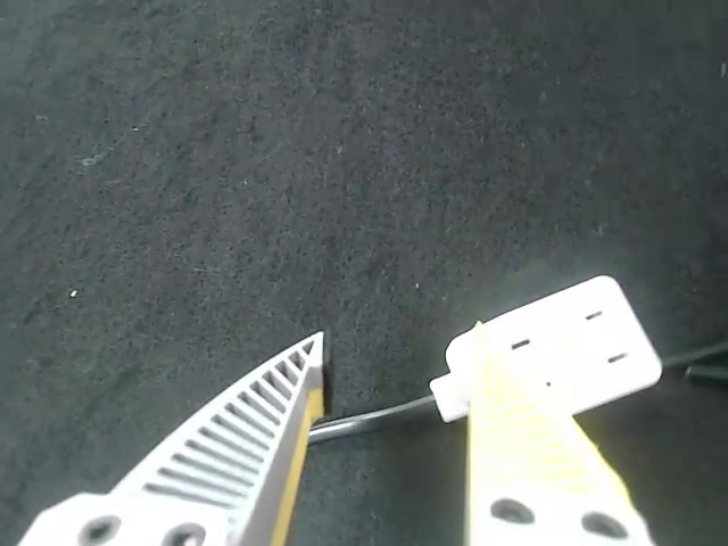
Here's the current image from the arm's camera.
Give me the direct distance from the point at (127,504) to the point at (636,116). Report lengths in meters. A rough figure will do. Digits only. 0.18
How far is the white outlet socket at pixel (575,342) from where the picture was taken, in meters? A rough figure will do. Digits only. 0.14
Let me know the depth of the point at (505,29). Report lengths in meters. A rough figure will do. Digits only. 0.19
In three-dimensional space, how far apart are the point at (569,388) and the point at (580,290), in meters? A rough figure will do. Digits only. 0.03
How far away from the viewer does the point at (532,521) sit, in meters? A rough figure will do. Digits only. 0.07
What's the as-the-crow-flies distance from the white outlet socket at pixel (575,342) to the point at (419,380), in meters? A rough figure will do. Digits only. 0.05
